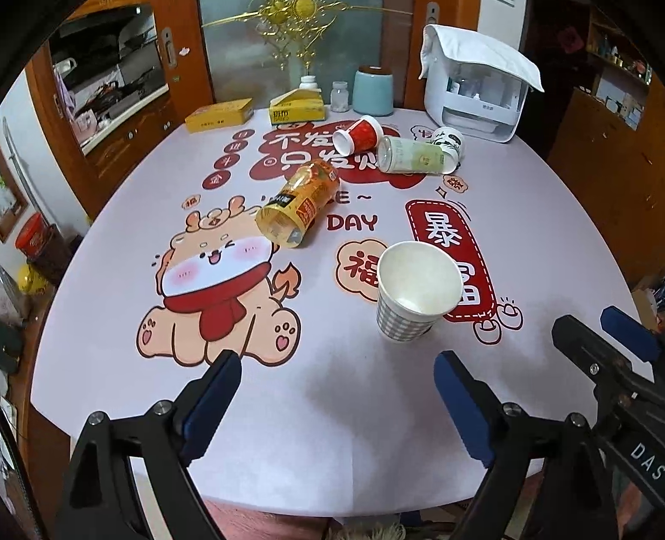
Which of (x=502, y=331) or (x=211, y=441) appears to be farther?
(x=502, y=331)

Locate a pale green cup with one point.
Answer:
(411, 155)

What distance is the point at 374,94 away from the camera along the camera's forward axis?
0.563 metres

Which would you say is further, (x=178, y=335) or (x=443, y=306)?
(x=178, y=335)

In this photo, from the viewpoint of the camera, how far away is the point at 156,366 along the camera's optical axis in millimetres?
232

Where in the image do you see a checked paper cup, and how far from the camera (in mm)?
(416, 292), 225 mm

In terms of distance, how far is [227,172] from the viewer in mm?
450

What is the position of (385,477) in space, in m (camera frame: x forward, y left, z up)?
(0.175, -0.046, -0.181)

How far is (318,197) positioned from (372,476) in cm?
31.4

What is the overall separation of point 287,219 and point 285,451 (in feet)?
0.780

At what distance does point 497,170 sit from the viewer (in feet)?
1.571

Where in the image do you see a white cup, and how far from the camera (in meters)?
(448, 142), 0.412 meters

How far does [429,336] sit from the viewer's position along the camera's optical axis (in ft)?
0.847

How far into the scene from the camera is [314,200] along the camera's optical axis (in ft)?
1.045

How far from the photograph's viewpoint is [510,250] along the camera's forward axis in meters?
0.334

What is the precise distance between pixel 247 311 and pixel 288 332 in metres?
0.053

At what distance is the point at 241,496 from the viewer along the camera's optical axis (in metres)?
0.160

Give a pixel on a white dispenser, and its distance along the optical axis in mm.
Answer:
[478, 99], 480 mm

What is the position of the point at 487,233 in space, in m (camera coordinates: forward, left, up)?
(0.353, -0.236, 0.058)

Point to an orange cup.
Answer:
(300, 202)

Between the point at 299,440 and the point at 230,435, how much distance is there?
0.216ft

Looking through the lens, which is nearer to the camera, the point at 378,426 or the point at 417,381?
the point at 378,426

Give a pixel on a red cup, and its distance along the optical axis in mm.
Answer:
[360, 135], 433 mm
